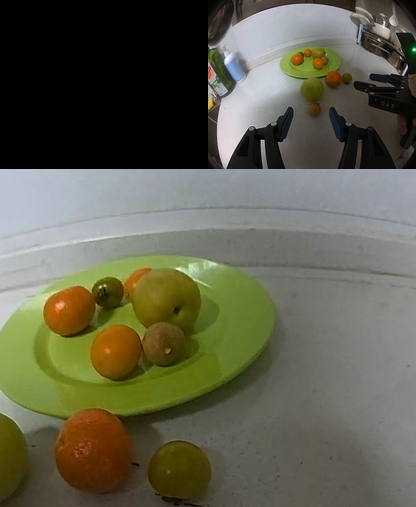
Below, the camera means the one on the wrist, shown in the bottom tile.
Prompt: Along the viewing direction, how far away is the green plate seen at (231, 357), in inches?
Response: 8.8 in.

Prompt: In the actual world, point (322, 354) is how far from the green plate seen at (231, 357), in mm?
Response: 76 mm.

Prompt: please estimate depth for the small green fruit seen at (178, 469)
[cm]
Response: 15.2 cm.

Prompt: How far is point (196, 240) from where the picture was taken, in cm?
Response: 37.1 cm.

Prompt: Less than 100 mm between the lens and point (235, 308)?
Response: Nope.

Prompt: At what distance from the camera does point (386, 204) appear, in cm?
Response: 35.5 cm.

